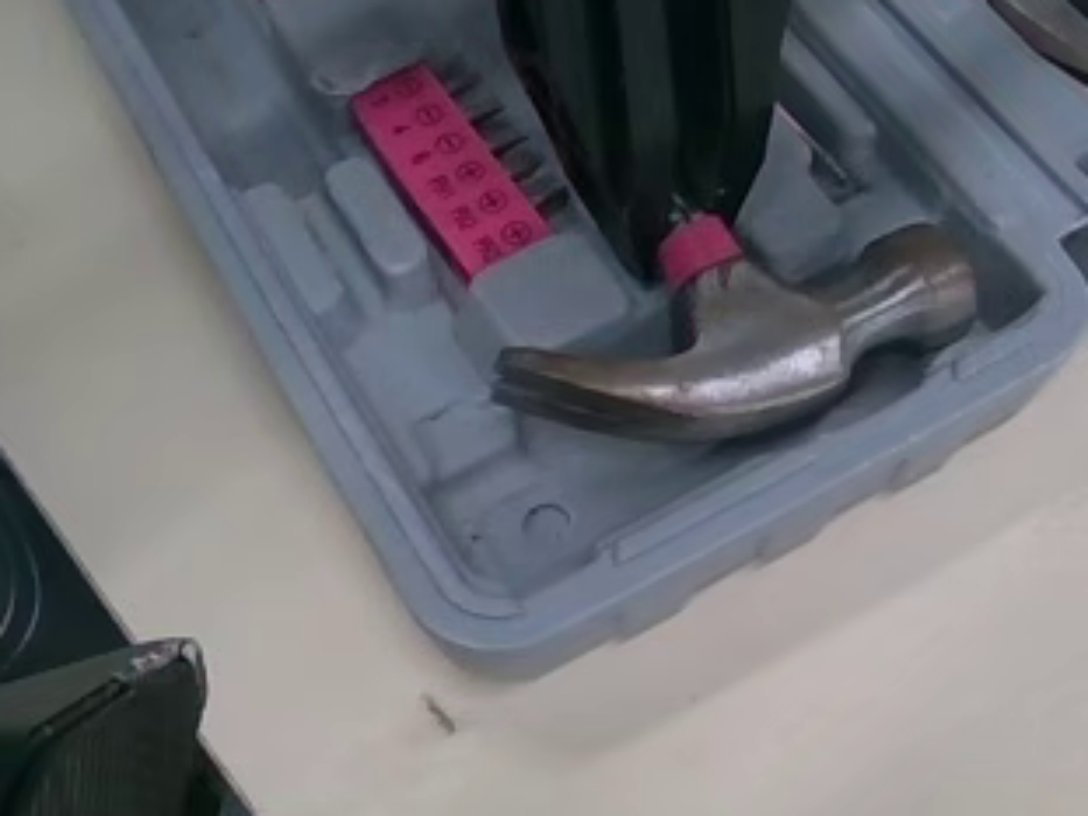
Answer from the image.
Give me the range from the camera to the pink bit strips. Tell me briefly.
Seen from the camera, the pink bit strips lies at a depth of 0.244 metres.
Tell me how wide the pink bit strips is. Tell me briefly.
To fit around the pink bit strips, the fingers should spread 0.018 metres.
